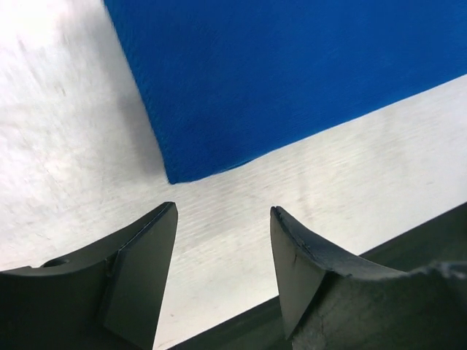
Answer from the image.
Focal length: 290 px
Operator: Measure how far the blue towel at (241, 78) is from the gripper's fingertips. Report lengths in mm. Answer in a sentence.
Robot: It's 79 mm.
